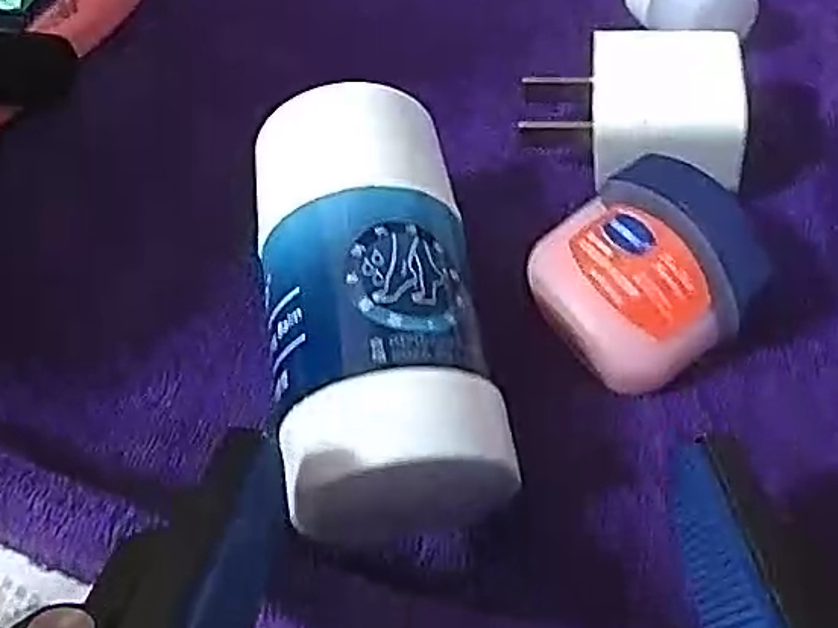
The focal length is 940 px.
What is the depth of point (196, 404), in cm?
17.1
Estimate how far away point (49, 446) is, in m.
0.169
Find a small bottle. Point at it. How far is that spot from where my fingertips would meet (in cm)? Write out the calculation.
Where the fingertips would meet: at (491, 472), depth ≈ 12.9 cm
Small bottle: at (653, 273), depth ≈ 15.4 cm
Ahead = object depth - fingertip depth = 15.4 - 12.9 = 2.5 cm
Right of the fingertips ≈ 2.7 cm
Down from the fingertips ≈ -2.7 cm
Distance = sqrt(ahead^2 + right^2 + down^2) = sqrt(2.5^2 + 2.7^2 + (-2.7)^2) = 4.6 cm
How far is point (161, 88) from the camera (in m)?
0.225
